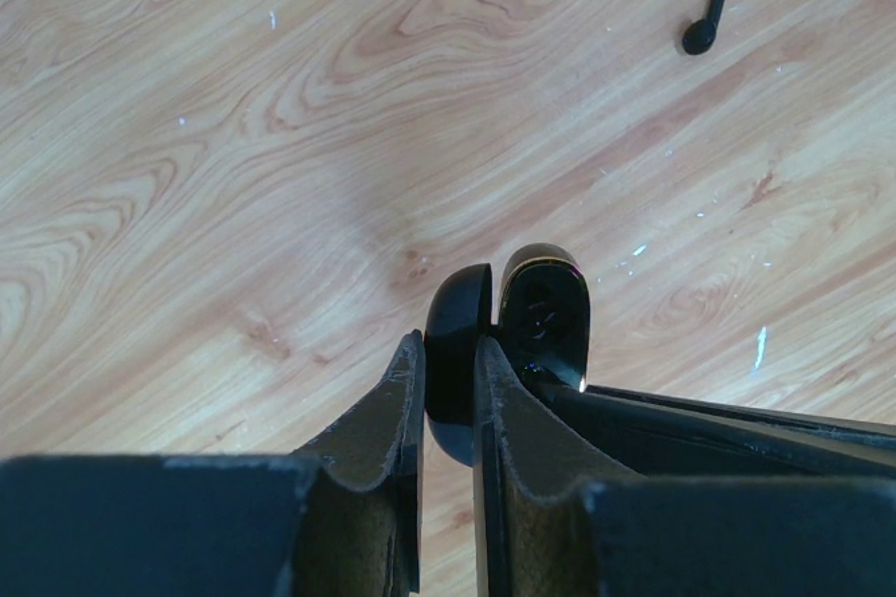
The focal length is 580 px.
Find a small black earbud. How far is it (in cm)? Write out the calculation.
Pixel: (698, 39)
Edges: (687, 53), (723, 5)
Size in the image = √((723 - 687)² + (53 - 5)²) = 60 px
Actual size ≈ 2.9 cm
Depth = focal length · actual size / size in the image = 580 · 2.9 / 60 = 28.0 cm
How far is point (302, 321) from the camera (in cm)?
31.3
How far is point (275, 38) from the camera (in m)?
0.267
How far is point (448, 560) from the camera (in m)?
0.378
